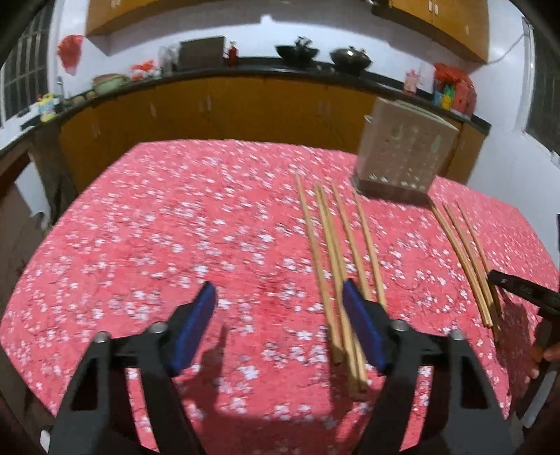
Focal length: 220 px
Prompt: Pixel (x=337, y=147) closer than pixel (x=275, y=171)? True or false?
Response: False.

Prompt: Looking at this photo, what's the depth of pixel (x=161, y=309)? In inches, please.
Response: 6

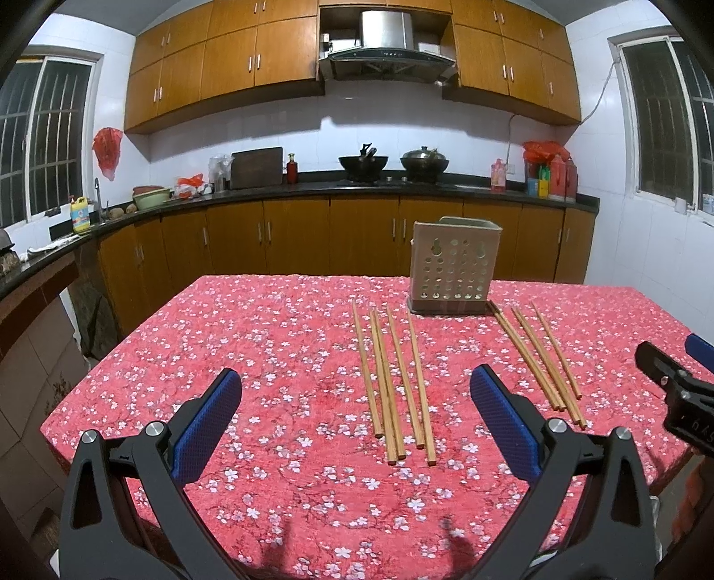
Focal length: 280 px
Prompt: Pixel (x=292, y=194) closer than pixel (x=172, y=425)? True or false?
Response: False.

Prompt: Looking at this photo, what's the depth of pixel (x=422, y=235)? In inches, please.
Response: 15

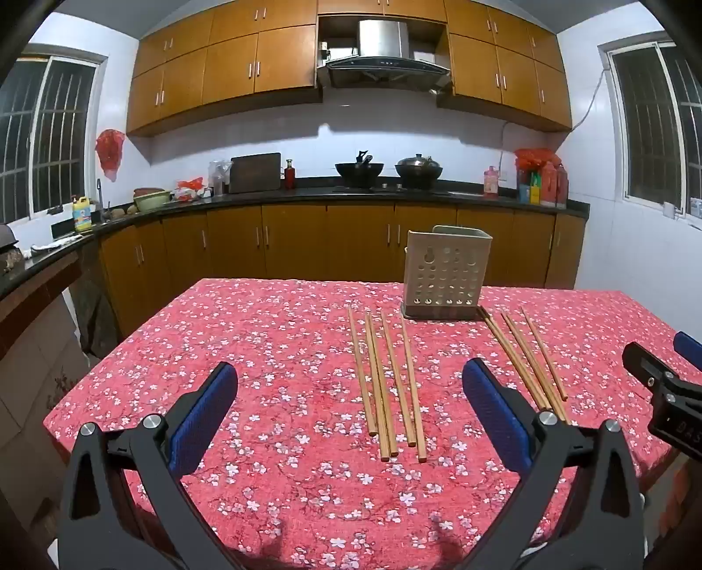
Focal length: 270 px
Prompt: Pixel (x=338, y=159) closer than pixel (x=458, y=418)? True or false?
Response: False.

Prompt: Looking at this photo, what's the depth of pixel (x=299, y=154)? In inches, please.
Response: 73

